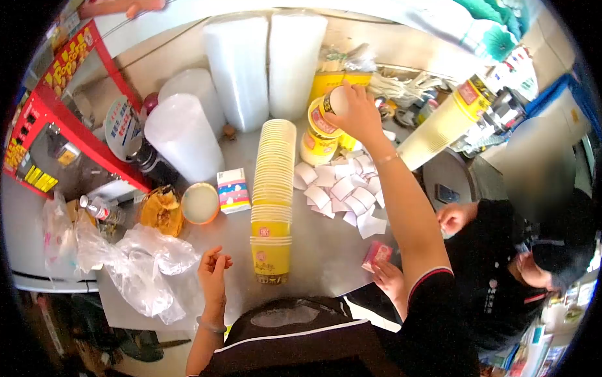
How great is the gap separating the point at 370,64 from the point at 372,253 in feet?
2.23

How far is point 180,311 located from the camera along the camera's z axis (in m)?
0.44

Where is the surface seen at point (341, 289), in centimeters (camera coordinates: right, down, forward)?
(12.6, 31.1, 55.2)

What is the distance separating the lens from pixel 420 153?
2.059 feet

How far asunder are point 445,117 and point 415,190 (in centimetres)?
37.0

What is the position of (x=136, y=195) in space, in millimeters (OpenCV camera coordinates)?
(-555, 20, 499)

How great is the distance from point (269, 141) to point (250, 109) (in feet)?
0.53

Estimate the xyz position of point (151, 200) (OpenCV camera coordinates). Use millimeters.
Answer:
(-509, 39, 536)

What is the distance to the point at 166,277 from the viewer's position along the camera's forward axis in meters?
0.46

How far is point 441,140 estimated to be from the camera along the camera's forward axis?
0.53m

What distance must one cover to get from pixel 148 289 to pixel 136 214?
0.29m

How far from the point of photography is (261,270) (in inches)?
18.44

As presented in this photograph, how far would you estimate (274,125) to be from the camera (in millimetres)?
605

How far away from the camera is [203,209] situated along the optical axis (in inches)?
20.74

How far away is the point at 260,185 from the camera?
53.8cm

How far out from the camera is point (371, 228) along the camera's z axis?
61.9 centimetres
